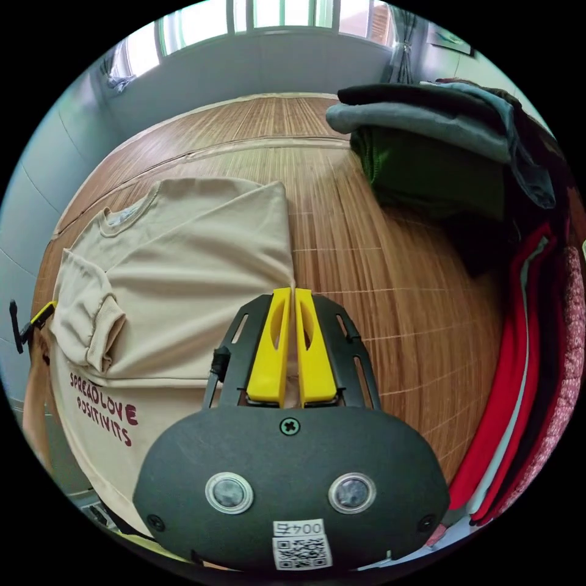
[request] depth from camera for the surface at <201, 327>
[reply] 18.7 centimetres.
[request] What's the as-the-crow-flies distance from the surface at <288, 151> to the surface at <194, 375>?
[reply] 45.9 centimetres.
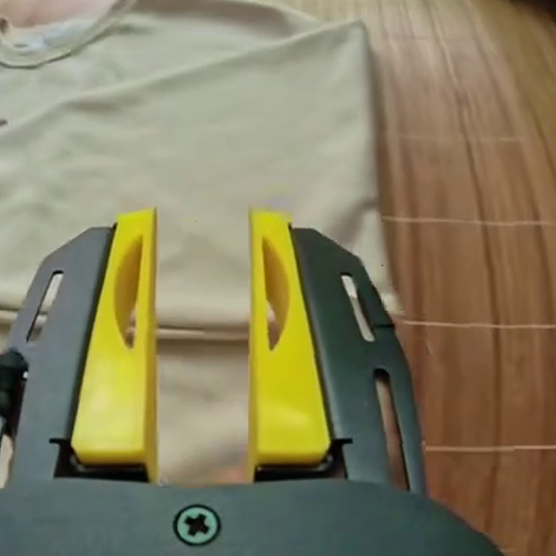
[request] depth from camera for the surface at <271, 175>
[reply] 30.1 centimetres.
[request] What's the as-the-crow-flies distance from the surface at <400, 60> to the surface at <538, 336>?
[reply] 28.6 centimetres.
